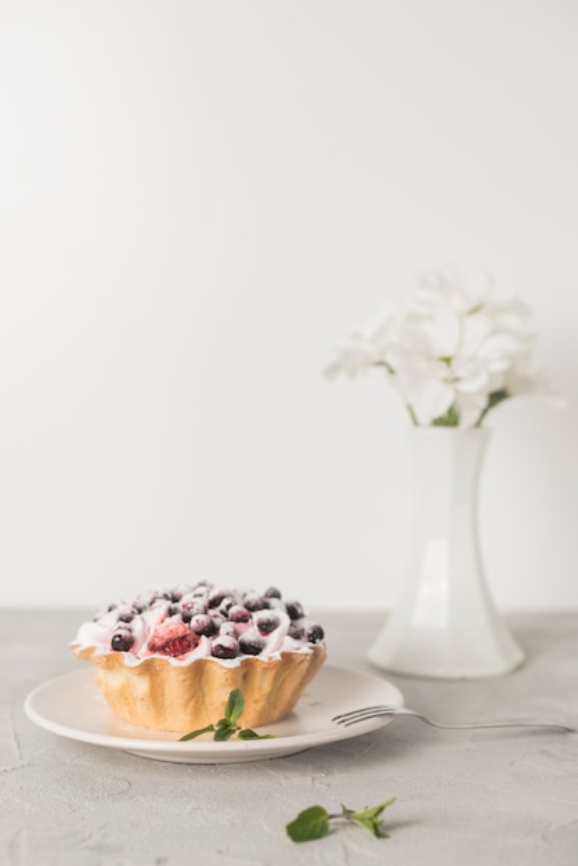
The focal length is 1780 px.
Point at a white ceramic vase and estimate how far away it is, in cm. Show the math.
Location: (445, 572)
Endpoints: (445, 677), (448, 428)
Size in the image = √((448 - 445)² + (677 - 428)²) = 249 px
True size ≈ 14.2 cm
Distance from the camera = focal length · true size / size in the image = 1780 · 14.2 / 249 = 101.5 cm
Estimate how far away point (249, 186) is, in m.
1.210
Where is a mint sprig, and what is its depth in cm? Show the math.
Location: (322, 821)
Endpoints: (285, 827), (394, 801)
Size in the image = √((394 - 285)² + (827 - 801)²) = 112 px
True size ≈ 4.6 cm
Distance from the camera = focal length · true size / size in the image = 1780 · 4.6 / 112 = 73.1 cm
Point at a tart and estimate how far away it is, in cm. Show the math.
Location: (201, 656)
Endpoints: (82, 659), (325, 650)
Size in the image = √((325 - 82)² + (659 - 650)²) = 243 px
True size ≈ 11.3 cm
Distance from the camera = focal length · true size / size in the image = 1780 · 11.3 / 243 = 82.8 cm
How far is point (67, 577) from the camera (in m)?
1.225
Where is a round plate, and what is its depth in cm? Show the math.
Location: (291, 735)
Endpoints: (33, 721), (401, 702)
Size in the image = √((401 - 33)² + (721 - 702)²) = 368 px
True size ≈ 17.4 cm
Distance from the camera = focal length · true size / size in the image = 1780 · 17.4 / 368 = 84.2 cm
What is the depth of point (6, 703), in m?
0.918
